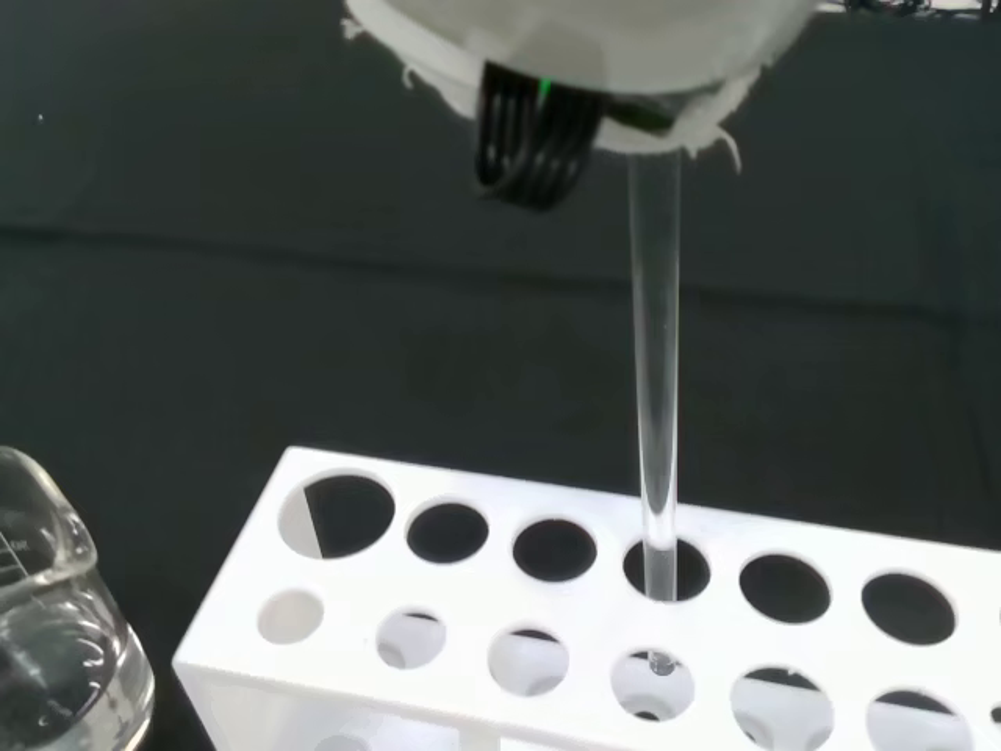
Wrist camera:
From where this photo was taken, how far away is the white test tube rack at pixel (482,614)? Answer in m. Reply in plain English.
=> In this image, the depth of the white test tube rack at pixel (482,614) is roughly 0.233 metres.
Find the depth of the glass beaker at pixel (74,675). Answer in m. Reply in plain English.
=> The glass beaker at pixel (74,675) is at a depth of 0.303 metres.
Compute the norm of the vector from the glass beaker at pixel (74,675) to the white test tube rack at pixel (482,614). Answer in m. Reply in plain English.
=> The straight-line distance between the glass beaker at pixel (74,675) and the white test tube rack at pixel (482,614) is 0.152 metres.
